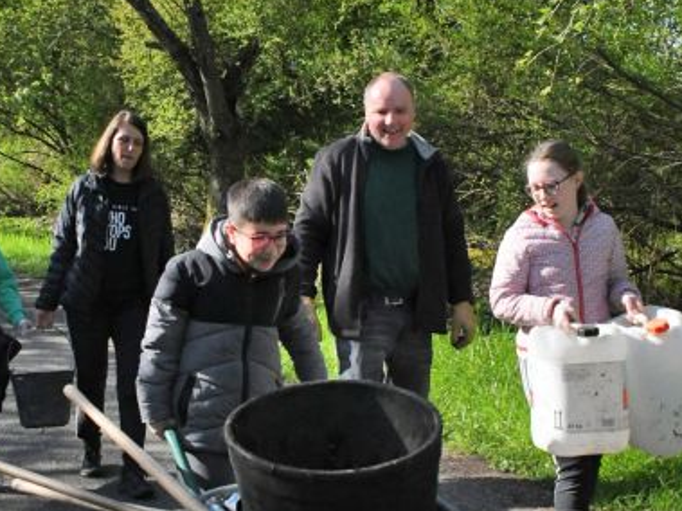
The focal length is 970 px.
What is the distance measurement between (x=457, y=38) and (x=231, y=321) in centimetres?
653

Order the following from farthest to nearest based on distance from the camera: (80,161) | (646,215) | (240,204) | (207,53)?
(80,161), (207,53), (646,215), (240,204)

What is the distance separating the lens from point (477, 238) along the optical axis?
955cm

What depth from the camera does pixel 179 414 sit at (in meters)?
3.35

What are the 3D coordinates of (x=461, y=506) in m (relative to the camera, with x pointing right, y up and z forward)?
(0.59, -1.23, 4.79)

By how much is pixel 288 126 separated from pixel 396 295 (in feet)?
36.7

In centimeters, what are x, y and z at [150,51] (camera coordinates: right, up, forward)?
(-323, 346, 1620)

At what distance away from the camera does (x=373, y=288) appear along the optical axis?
4.25 meters

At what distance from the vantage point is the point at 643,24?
7.53 meters

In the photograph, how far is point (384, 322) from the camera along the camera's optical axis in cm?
426

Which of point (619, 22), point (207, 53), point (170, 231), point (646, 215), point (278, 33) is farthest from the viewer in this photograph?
point (278, 33)

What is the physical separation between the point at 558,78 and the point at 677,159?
1.16 meters

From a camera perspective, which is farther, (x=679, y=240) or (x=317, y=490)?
(x=679, y=240)

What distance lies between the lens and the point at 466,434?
577 cm

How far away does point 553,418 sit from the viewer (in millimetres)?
3507

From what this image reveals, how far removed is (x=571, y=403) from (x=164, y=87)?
13.9 metres

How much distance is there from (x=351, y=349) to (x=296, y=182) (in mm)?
8630

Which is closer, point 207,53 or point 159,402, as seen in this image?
point 159,402

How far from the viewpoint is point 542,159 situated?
12.3 ft

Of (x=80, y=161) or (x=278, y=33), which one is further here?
(x=80, y=161)

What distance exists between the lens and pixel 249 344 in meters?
3.41

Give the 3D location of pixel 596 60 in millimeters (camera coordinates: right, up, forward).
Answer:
(1998, 1531, 7699)

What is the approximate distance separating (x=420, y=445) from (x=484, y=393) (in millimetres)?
3990
